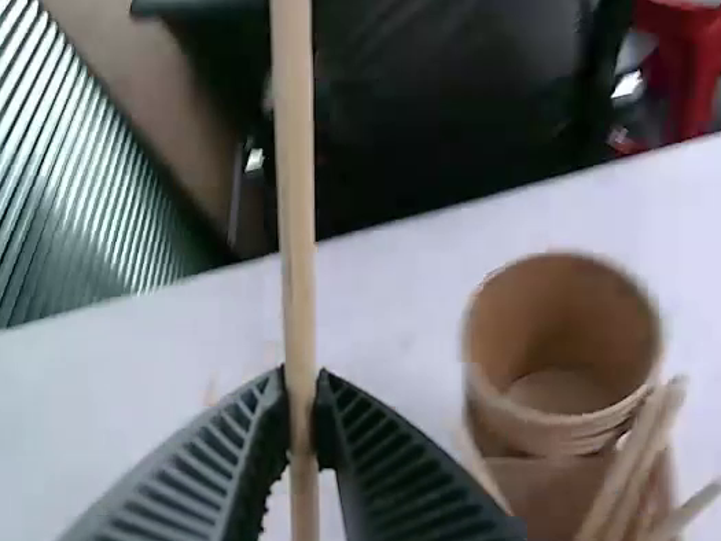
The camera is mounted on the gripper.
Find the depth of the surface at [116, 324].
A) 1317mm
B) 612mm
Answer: B) 612mm
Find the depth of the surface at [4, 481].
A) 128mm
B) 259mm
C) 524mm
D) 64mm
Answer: C) 524mm
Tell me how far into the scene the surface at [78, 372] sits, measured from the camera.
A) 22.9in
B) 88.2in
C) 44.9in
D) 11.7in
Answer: A) 22.9in
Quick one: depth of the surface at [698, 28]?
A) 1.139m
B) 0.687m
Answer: A) 1.139m
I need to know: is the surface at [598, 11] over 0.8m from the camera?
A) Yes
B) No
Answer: B) No
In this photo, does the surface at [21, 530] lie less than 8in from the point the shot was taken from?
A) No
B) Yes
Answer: A) No
